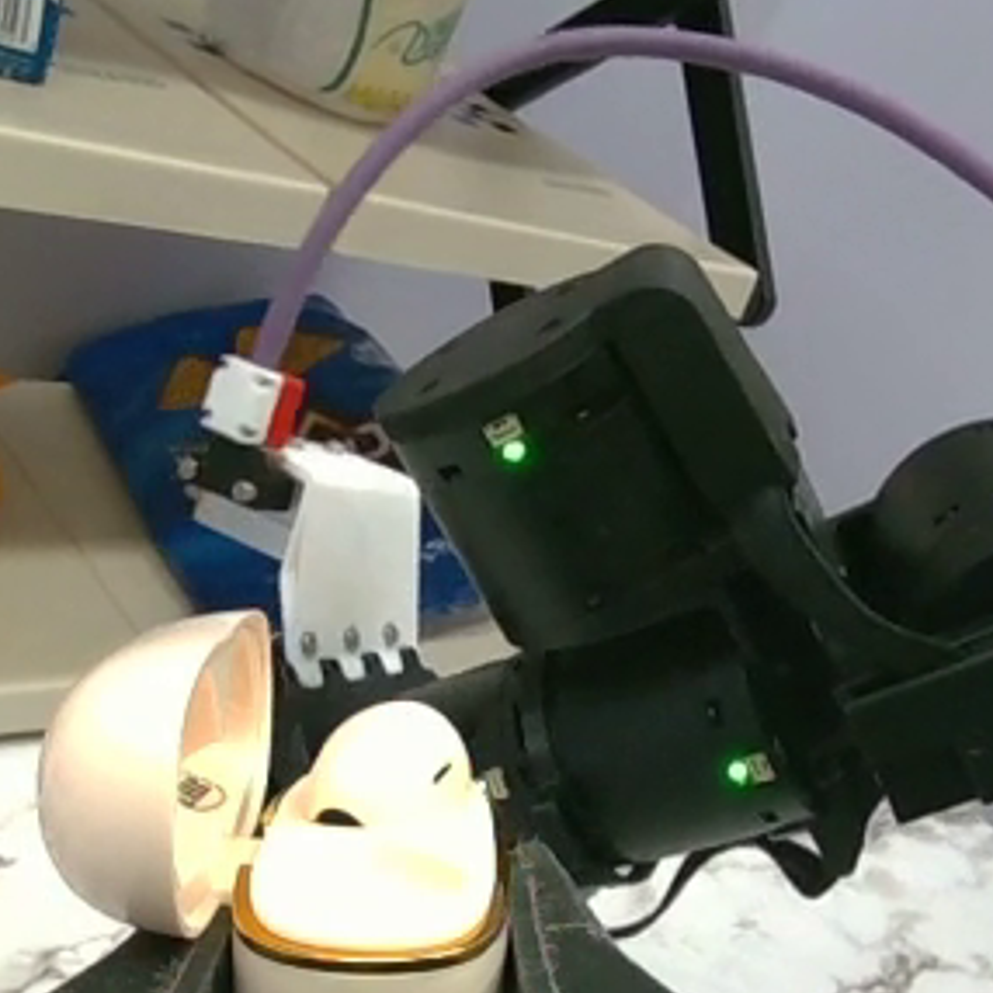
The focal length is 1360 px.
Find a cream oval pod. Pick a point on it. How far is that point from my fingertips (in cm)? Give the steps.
Where the fingertips would meet: at (385, 876), depth ≈ 14.9 cm
Cream oval pod: at (369, 897), depth ≈ 11.0 cm
Forward = object depth − fingertip depth = 11.0 − 14.9 = -3.9 cm
Right of the fingertips ≈ 0.0 cm
Down from the fingertips ≈ -0.3 cm
Straight-line distance = √(forward² + right² + down²) = √((-3.9)² + 0.0² + (-0.3)²) = 3.9 cm
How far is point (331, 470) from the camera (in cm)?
35.3
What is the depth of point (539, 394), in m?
0.251
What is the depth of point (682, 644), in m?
0.273
